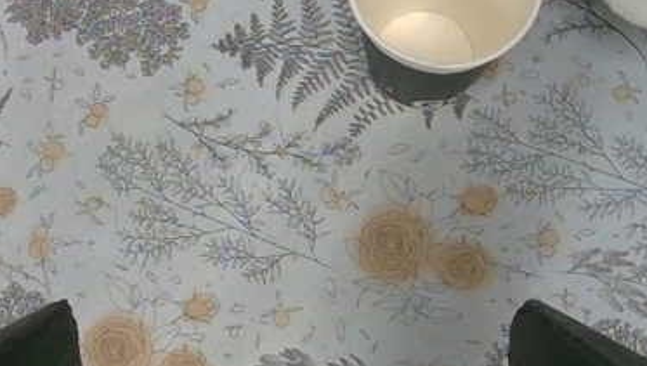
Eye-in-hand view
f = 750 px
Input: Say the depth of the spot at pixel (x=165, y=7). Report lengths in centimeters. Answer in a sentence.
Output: The estimated depth of the spot at pixel (x=165, y=7) from the camera is 47.3 cm.
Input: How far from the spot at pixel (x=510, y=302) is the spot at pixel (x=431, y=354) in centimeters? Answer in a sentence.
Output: A straight line from the spot at pixel (x=431, y=354) to the spot at pixel (x=510, y=302) would be 5.5 cm long.
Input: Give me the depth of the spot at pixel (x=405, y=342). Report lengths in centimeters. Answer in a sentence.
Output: Along the camera's viewing axis, the spot at pixel (x=405, y=342) is 42.7 cm out.
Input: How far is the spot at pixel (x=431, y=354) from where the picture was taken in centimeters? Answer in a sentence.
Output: Seen from the camera, the spot at pixel (x=431, y=354) lies at a depth of 42.5 cm.
